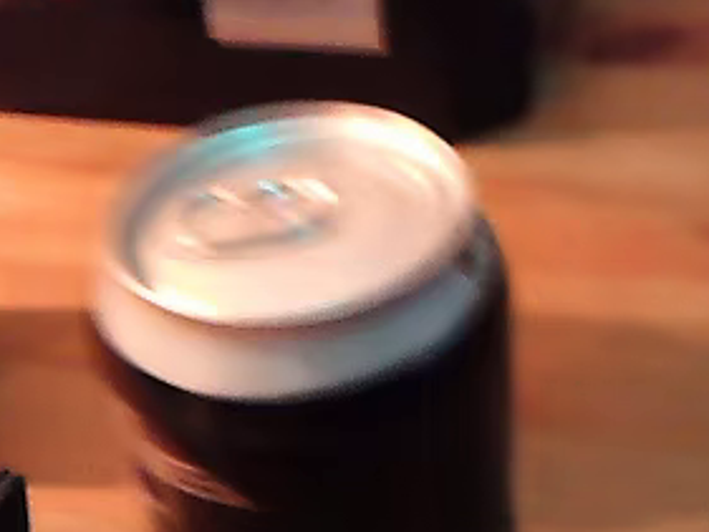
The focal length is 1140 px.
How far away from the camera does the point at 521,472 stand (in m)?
0.267

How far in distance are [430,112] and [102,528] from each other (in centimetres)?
18.0

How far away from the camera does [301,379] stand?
148mm

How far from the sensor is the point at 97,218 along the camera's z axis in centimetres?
37.3

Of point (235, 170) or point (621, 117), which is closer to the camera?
point (235, 170)

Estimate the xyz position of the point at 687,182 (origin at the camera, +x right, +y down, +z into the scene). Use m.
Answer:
(0.103, -0.026, 0.353)

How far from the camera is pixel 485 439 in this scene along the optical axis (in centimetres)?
17.0

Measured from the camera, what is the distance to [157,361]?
0.508 feet

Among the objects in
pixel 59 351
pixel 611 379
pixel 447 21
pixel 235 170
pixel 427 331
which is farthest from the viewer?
pixel 447 21

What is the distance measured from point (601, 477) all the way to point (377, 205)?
4.99 inches

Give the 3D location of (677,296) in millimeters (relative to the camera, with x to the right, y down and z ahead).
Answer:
(88, 8, 311)

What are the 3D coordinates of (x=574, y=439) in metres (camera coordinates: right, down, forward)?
(0.053, 0.042, 0.273)

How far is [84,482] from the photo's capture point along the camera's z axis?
280mm

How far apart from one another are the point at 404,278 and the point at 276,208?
0.026m

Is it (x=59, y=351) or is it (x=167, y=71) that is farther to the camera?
(x=167, y=71)

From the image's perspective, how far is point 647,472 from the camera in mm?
263

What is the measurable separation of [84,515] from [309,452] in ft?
0.446

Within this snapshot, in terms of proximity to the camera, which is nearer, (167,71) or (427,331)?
(427,331)

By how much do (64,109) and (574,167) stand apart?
0.189 m

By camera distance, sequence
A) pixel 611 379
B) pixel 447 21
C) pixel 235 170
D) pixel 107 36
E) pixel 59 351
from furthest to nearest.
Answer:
pixel 107 36 → pixel 447 21 → pixel 59 351 → pixel 611 379 → pixel 235 170

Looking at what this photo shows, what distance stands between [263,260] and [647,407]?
0.153 m

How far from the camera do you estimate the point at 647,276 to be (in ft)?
1.048

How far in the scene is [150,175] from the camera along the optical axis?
0.178 m
